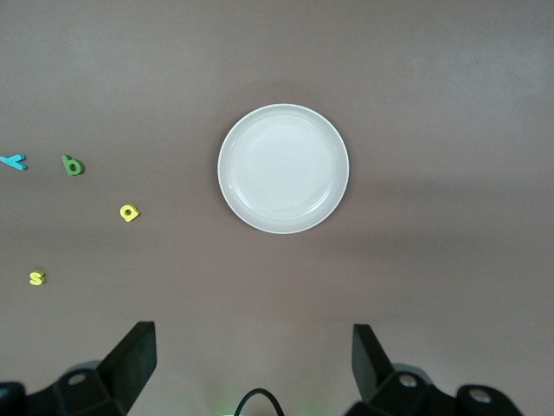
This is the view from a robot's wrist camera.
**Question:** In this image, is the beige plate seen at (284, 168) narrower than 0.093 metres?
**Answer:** No.

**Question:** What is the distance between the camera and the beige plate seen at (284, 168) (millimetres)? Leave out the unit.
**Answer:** 524

